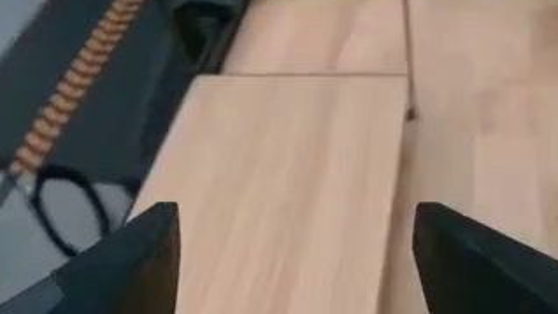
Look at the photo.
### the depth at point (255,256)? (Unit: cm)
38.8 cm

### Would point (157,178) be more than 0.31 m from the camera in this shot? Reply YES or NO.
YES

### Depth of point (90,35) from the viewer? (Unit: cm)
222.4 cm

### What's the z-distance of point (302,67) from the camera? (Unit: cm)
57.7 cm

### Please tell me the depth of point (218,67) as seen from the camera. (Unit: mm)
590 mm

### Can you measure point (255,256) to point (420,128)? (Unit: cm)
19.4 cm

